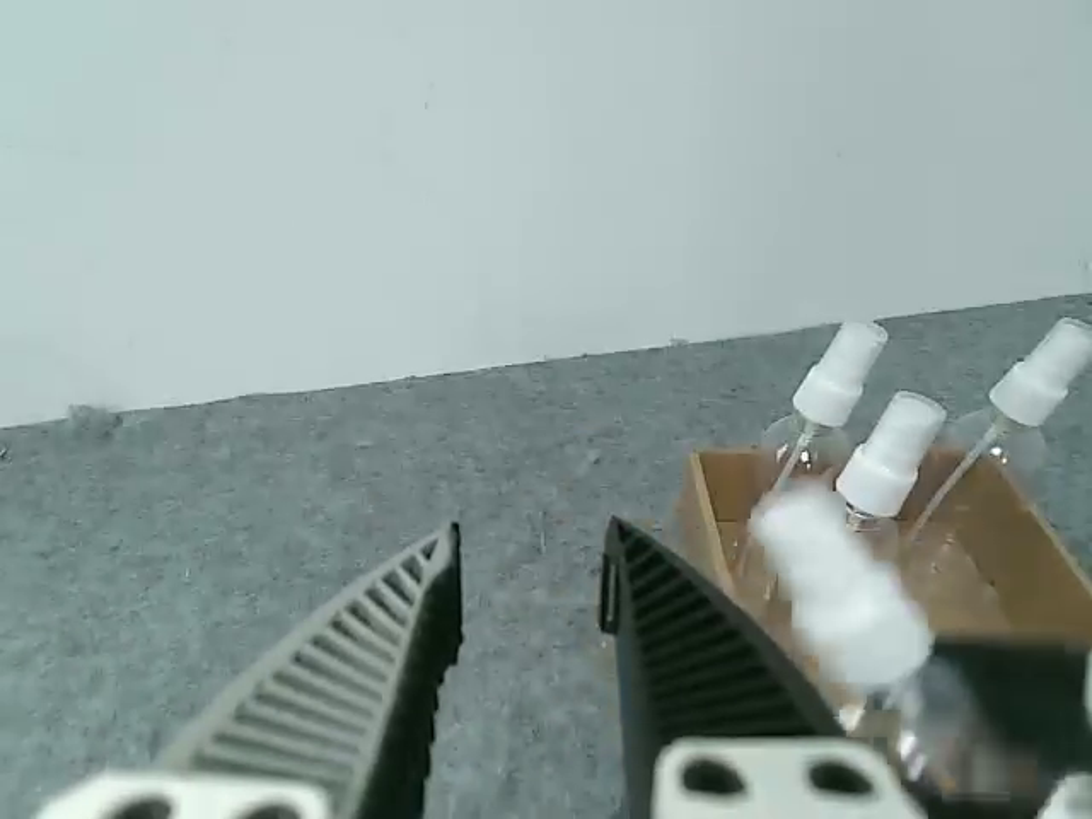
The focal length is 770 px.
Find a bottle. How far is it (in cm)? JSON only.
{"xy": [877, 478], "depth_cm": 30.3}
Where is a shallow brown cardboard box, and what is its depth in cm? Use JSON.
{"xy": [1045, 596], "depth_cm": 39.7}
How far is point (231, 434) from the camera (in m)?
0.568
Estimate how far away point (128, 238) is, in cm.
54.2
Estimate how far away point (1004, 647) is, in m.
0.190
